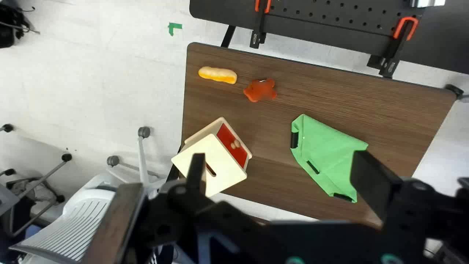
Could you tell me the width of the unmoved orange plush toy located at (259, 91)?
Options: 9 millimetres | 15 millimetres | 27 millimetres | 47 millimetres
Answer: 47 millimetres
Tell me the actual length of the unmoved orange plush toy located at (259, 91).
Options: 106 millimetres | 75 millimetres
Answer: 75 millimetres
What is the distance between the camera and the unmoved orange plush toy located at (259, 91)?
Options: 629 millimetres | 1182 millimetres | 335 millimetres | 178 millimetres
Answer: 629 millimetres
